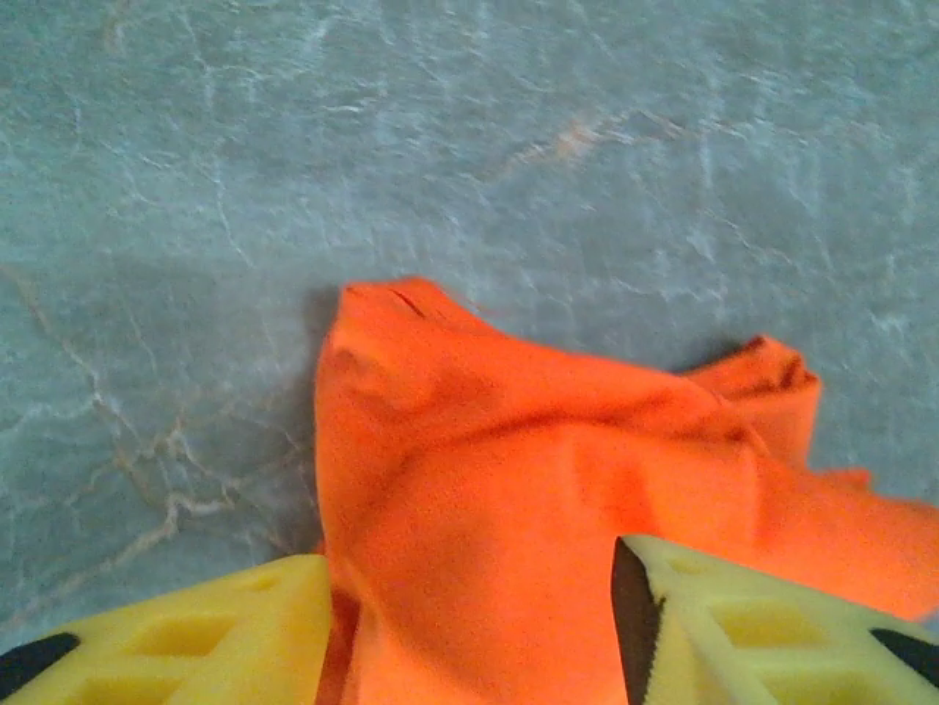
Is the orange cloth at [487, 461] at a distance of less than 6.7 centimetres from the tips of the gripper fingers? yep
